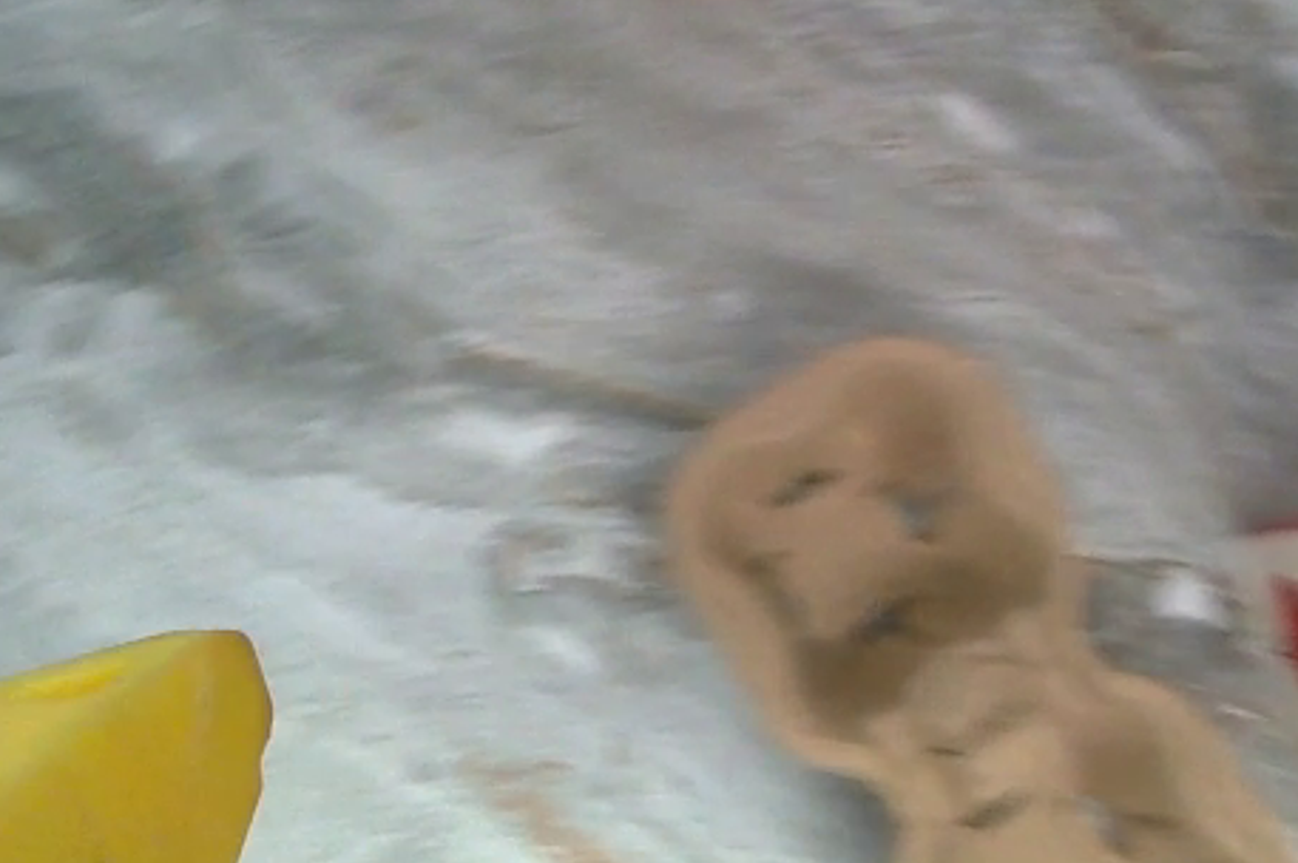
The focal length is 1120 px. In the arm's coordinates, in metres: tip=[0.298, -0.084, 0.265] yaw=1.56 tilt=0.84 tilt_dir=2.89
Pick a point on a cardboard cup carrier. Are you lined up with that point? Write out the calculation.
Cardboard cup carrier: pixel (930, 637)
Spot straight below the gripper: (601, 689)
Error right in the image ≈ 0.090 m
Error up in the image ≈ 0.013 m
Image right, in the arm's axes = (cos(yaw), sin(yaw)) = (cos(1.56), sin(1.56)) = (0.011, 1.000)
Image up, in the arm's axes = (-sin(yaw), cos(yaw)) = (-1.000, 0.011)
Move = error right · image right + error up · image up = 0.090 · (0.011, 1.000) + 0.013 · (-1.000, 0.011) = (-0.012, 0.090) m
Goal = tip + move = (0.298, -0.084) + (-0.012, 0.090) = (0.286, 0.006) m
Length of the move = √((-0.012)² + 0.090²) = 0.091 m
Lined up (within 0.02 m)? 0.091 ≥ 0.02, so no
